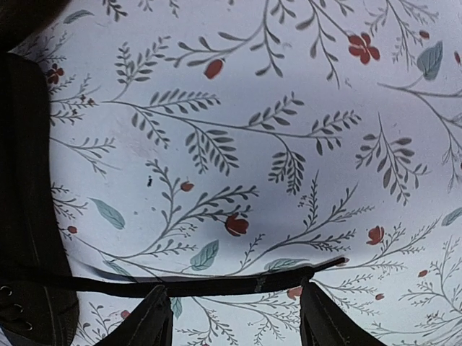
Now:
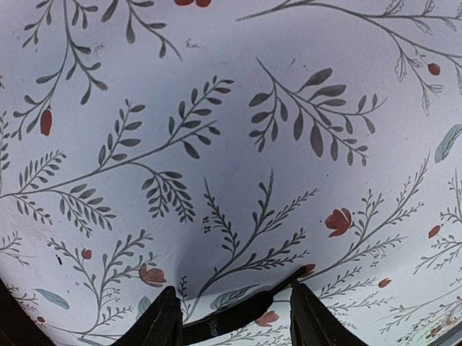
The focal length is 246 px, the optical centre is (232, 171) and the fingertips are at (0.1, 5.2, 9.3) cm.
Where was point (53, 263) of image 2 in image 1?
[140, 182]
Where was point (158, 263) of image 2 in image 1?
[249, 216]
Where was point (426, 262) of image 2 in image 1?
[409, 295]
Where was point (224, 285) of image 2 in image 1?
[285, 251]
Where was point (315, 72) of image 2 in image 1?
[402, 136]
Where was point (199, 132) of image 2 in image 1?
[329, 139]
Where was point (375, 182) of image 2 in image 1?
[405, 219]
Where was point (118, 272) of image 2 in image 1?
[207, 212]
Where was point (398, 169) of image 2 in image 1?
[420, 218]
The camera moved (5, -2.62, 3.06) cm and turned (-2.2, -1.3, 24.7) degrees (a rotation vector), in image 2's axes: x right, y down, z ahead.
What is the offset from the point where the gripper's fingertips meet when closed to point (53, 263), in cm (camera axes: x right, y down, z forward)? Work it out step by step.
In image 1: (140, 182)
Lens distortion: too large to triangulate
Depth by eye ≈ 9.6 cm
Right of the camera ≈ -9.1 cm
Down from the camera ≈ 4.7 cm
Offset = (right, down, depth) - fingertips = (-9.1, 4.7, 9.6) - (0.1, 5.2, 9.3) = (-9.2, -0.5, 0.3) cm
If I closed now, would that point be between the fingertips? no
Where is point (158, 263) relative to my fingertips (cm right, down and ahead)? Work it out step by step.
In image 1: (249, 216)
Lens distortion: noticeable, but triangulation still works here
Without the rotation = (249, 216) rotated by (2.2, 1.3, -24.7) degrees = (270, 194)
Shift in x = 270 - 158 = 112 px
Pixels from centre = 270 - 232 = 38 px
Depth = (focal length × move right - pixels from centre × move ahead) / shift = (246 × 5 - 38 × 3.06) / 112 = (1230 - 116.28) / 112 = 1113.72 / 112 = 9.9 cm
Right of the camera ≈ -3.2 cm
Down from the camera ≈ 4.0 cm
Offset = (right, down, depth) - fingertips = (-3.2, 4.0, 9.9) - (0.1, 5.2, 9.3) = (-3.3, -1.2, 0.6) cm
If I closed now, would that point be between the fingertips? maybe
